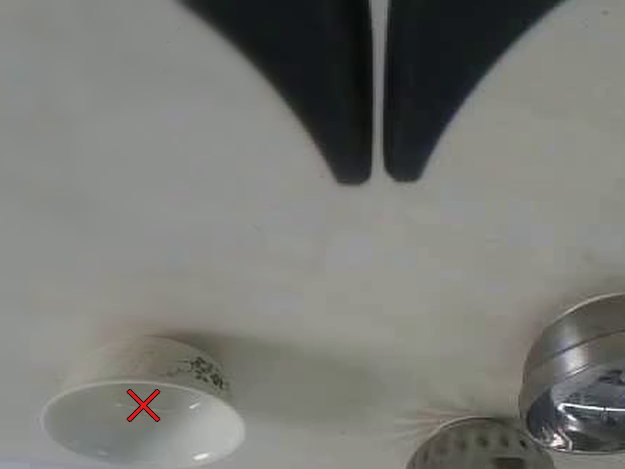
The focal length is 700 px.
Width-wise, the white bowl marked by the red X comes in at eleven centimetres.
